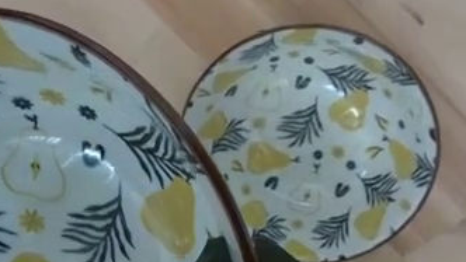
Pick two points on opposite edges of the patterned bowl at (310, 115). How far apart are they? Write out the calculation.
Actual size ~ 11.5 cm
Opposite edges: (262, 32), (385, 240)
Size in the image = sqrt((385 - 262)**2 + (240 - 32)**2) = 242 px
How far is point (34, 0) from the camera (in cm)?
29.2
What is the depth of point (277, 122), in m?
0.257
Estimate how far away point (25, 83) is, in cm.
11.7
